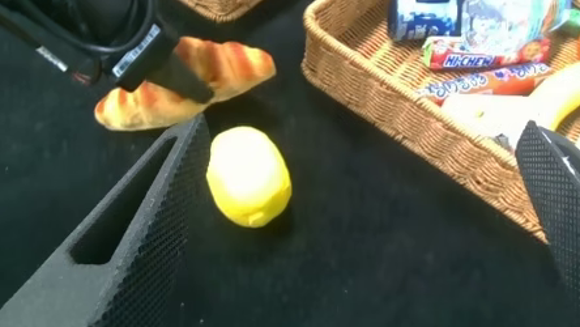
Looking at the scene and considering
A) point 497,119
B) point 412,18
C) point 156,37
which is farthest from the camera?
point 412,18

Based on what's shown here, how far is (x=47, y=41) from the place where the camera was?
255 mm

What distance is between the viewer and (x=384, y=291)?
32.6 centimetres

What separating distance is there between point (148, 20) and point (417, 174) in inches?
9.82

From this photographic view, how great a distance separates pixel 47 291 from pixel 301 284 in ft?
0.871

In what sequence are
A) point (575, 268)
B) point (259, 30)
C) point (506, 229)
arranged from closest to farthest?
point (575, 268) → point (506, 229) → point (259, 30)

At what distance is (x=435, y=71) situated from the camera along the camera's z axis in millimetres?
427

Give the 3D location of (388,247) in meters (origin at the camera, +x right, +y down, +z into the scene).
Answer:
(0.081, 0.069, 0.342)

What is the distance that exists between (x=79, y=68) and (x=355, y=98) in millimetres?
227

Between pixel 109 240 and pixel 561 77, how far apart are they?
1.374 ft

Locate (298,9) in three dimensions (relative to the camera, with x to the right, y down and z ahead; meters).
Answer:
(0.010, -0.174, 0.477)

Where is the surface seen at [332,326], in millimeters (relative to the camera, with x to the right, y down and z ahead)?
(32, 120, 313)

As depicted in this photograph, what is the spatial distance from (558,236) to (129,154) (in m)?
0.350

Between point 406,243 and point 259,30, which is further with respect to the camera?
point 259,30

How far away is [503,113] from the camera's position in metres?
0.324

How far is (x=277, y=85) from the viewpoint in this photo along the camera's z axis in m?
0.423

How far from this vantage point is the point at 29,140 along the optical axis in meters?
0.389

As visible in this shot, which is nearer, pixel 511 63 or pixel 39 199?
pixel 39 199

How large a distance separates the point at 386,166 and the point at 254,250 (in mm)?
138

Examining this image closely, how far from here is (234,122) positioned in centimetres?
40.2

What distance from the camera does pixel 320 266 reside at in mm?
335

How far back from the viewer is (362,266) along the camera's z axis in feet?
1.099

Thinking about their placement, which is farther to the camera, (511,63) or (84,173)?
(511,63)
